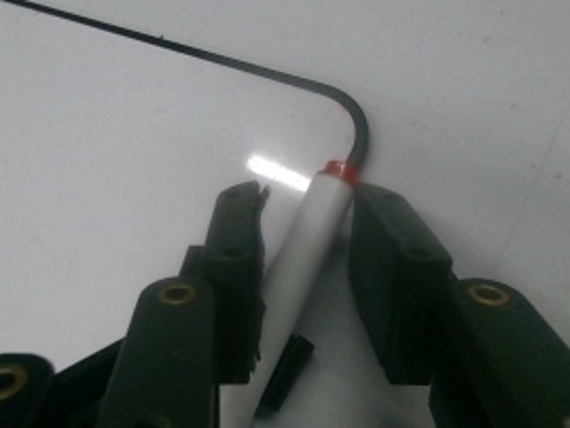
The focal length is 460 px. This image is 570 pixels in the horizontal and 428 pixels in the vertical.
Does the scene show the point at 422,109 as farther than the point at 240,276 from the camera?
Yes

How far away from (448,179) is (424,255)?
5.1cm

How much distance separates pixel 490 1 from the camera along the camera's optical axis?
5.55 inches

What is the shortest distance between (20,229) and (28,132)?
39 millimetres

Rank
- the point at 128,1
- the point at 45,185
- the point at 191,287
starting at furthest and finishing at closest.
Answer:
1. the point at 128,1
2. the point at 45,185
3. the point at 191,287

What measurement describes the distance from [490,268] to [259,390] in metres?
0.059

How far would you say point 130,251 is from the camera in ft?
0.409

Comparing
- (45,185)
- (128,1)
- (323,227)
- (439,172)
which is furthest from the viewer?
(128,1)

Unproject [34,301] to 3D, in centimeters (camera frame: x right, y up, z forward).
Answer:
(-6.9, -2.4, 12.4)

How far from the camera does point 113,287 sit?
0.121 meters

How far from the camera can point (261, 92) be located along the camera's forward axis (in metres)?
0.139

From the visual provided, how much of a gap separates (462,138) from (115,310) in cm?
10.1

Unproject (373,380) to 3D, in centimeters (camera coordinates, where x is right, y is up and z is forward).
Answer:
(1.9, -3.6, 10.0)

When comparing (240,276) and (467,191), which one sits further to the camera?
(467,191)

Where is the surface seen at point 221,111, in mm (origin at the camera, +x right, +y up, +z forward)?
(-19, 31, 140)

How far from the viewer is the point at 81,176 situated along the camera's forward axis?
14.1 cm

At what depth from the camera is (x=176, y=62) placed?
15.4cm

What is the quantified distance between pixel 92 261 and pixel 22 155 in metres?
0.054

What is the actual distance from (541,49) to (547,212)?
2.00 inches

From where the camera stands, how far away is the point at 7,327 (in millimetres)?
123

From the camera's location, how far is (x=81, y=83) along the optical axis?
6.33 inches

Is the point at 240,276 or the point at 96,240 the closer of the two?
the point at 240,276

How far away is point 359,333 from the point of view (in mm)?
105
